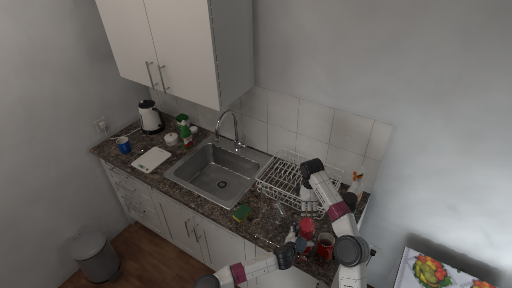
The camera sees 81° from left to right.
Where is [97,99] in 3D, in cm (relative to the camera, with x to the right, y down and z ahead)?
(-108.5, -30.5, 204.3)

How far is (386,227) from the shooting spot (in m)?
1.823

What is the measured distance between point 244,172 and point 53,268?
5.168 feet

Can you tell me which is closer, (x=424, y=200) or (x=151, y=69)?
(x=424, y=200)

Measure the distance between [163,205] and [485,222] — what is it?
6.077 feet

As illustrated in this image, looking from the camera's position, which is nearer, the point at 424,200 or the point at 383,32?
the point at 383,32

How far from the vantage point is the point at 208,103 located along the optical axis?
1.572 m

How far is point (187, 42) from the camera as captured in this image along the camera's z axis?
1409mm

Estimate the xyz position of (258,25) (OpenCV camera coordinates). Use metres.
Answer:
(0.013, -0.609, 1.534)

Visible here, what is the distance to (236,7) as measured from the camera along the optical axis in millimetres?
1390

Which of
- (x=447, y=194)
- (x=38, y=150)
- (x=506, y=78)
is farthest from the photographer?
(x=38, y=150)

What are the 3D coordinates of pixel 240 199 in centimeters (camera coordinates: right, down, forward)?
(-9.0, 32.2, 172.9)

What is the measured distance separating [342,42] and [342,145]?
0.567m

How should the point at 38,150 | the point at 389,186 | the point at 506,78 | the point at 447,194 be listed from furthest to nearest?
the point at 38,150, the point at 389,186, the point at 447,194, the point at 506,78

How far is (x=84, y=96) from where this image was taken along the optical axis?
1958 millimetres

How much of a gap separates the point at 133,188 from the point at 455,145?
2008mm

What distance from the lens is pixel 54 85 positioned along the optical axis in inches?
70.05

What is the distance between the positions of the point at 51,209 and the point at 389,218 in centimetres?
219.1

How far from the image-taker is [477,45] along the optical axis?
42.77 inches

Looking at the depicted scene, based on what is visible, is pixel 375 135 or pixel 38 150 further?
pixel 38 150

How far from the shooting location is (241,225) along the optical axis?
62.62 inches

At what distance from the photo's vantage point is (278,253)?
1.180m

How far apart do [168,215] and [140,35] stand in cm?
120.1
